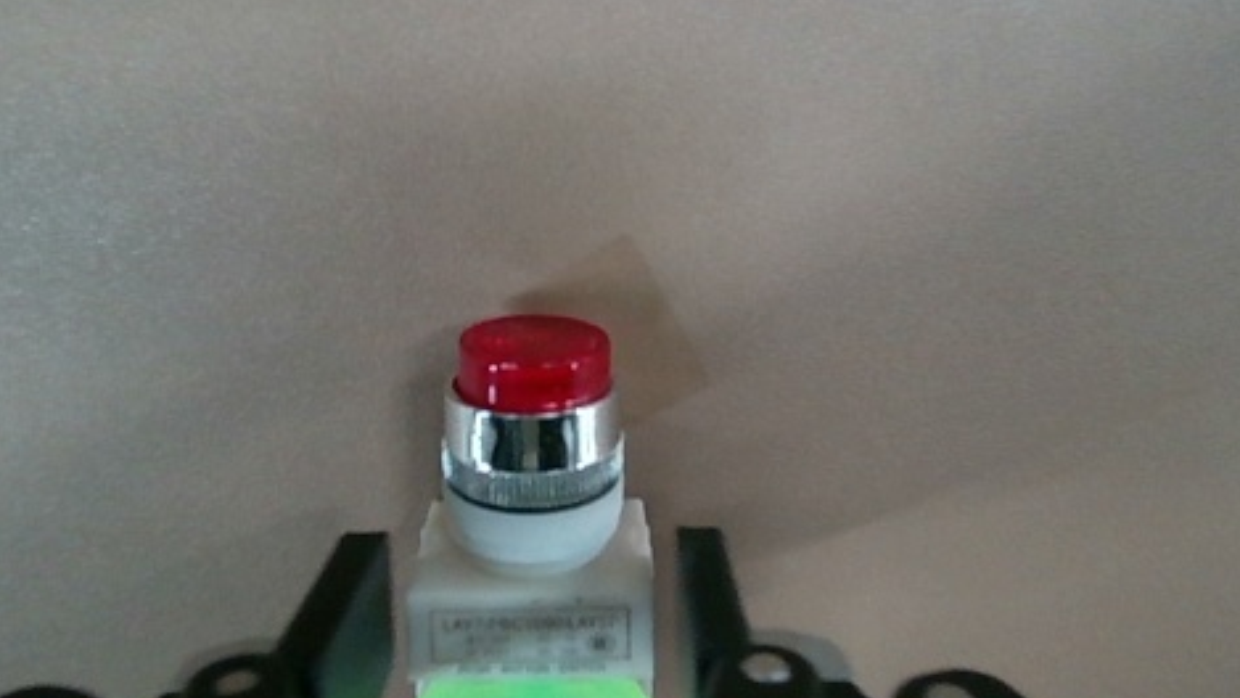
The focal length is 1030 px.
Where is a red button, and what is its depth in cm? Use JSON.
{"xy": [527, 366], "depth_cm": 14.7}
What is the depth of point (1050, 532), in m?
0.177
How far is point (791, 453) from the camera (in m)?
0.172
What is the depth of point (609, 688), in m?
0.152
